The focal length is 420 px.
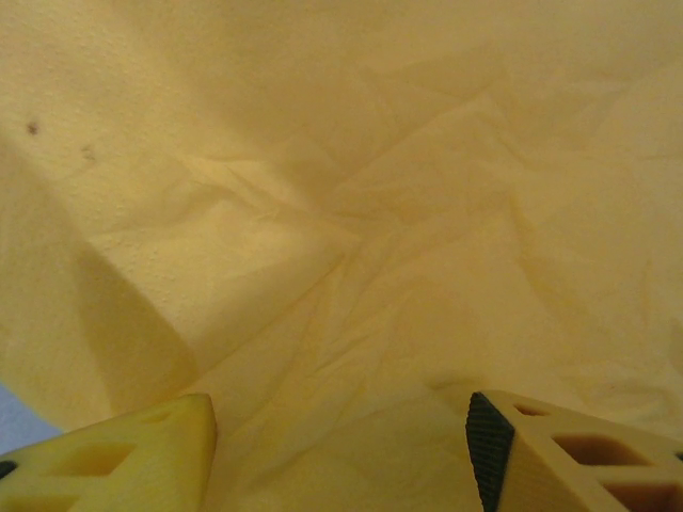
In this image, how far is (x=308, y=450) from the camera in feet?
0.304

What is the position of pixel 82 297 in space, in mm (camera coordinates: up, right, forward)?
(-8, -50, 83)

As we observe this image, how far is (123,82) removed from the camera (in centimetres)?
8.0

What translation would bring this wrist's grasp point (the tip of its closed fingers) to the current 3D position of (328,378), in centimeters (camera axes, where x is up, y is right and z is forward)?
(0.8, -0.3, 0.3)

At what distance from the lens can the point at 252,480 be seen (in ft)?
0.299

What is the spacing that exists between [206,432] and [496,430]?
58 millimetres

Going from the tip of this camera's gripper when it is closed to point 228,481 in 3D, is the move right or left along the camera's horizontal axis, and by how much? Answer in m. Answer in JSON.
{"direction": "left", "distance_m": 0.025}

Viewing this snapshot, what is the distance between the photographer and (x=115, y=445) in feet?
0.230

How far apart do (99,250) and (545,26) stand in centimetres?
12.1

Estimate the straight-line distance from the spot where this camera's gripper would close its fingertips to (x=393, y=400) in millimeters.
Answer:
12

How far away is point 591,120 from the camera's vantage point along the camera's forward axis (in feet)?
0.358

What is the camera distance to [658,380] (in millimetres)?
100

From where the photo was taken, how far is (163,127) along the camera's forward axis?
0.085m

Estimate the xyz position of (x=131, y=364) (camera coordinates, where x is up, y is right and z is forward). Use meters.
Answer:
(-0.023, -0.044, 0.089)

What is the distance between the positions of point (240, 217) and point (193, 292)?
0.064 feet

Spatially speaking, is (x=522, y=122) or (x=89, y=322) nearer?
(x=89, y=322)

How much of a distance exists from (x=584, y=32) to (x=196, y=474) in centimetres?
14.3

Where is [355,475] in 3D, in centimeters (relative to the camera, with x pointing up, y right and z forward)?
(-4.8, 0.4, 9.2)

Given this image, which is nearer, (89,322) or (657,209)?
(89,322)

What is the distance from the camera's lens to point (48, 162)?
7.7 cm

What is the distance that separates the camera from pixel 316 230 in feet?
0.322

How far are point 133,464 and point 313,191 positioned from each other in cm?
6.4

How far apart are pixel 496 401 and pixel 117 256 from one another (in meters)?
0.081
